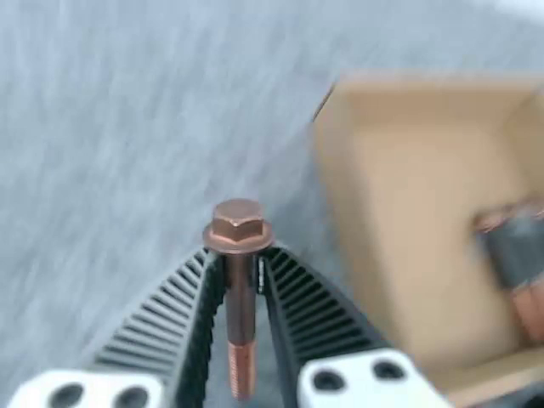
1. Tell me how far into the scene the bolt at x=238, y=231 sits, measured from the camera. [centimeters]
11.0 centimeters
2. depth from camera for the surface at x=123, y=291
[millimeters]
175 millimeters
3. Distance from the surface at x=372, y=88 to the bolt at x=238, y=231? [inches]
5.4 inches
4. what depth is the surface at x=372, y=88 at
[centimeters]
20.7 centimeters
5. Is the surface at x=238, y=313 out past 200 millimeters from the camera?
no
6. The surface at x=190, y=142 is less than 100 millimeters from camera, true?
no
